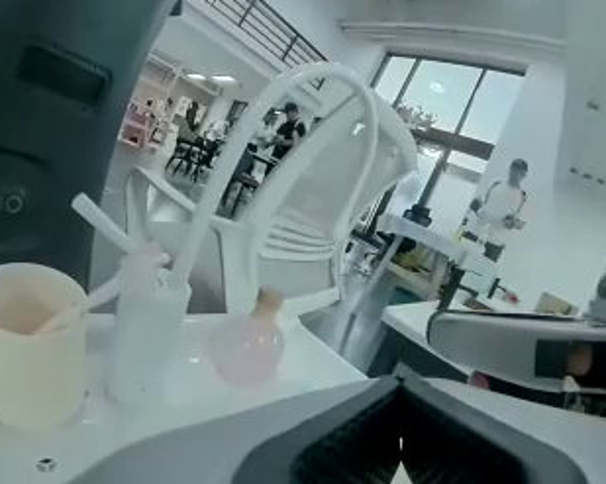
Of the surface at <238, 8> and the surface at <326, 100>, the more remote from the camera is the surface at <326, 100>.
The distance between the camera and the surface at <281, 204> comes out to 0.57 m.
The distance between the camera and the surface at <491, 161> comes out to 4.01 m.
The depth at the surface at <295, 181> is 0.54 m.
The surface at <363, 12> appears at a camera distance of 5.40 m.
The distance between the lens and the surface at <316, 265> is 0.82 m.
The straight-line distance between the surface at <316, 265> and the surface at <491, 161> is 4.56 m.
